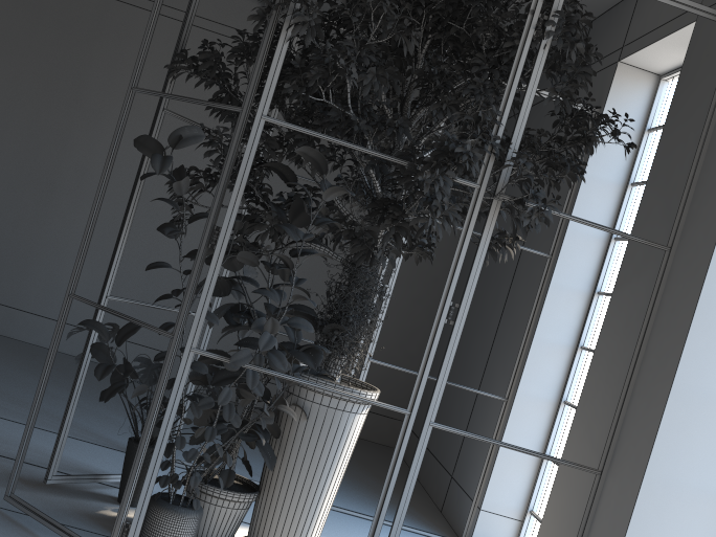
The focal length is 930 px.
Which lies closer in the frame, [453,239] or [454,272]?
[454,272]

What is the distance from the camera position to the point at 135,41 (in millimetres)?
9922

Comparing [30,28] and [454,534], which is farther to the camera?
[30,28]

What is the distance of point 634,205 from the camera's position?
6.70 m

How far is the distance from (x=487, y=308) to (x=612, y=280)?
1823 millimetres

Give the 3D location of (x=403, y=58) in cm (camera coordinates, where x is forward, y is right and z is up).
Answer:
(498, 24, 112)

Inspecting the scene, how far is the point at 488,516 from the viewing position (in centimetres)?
683

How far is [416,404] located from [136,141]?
1786 mm

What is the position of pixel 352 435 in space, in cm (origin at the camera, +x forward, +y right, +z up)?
(516, -3, -94)

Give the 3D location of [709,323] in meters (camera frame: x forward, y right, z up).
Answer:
(4.13, 1.56, -0.25)

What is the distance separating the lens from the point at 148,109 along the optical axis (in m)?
9.94

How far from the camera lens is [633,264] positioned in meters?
4.94

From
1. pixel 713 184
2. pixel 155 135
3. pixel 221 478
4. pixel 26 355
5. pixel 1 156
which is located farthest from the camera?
pixel 1 156

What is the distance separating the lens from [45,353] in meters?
9.55

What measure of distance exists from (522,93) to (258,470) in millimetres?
4756

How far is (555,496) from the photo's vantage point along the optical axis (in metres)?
5.01

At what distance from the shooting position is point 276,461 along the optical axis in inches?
202

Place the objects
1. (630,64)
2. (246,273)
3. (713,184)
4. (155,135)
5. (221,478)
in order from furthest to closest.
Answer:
(630,64)
(246,273)
(155,135)
(221,478)
(713,184)

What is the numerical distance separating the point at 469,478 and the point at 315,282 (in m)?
3.51

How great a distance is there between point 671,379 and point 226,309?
2519 millimetres

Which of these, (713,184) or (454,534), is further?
(454,534)

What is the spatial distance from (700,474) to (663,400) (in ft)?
1.21

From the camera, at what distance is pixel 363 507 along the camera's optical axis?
23.5ft
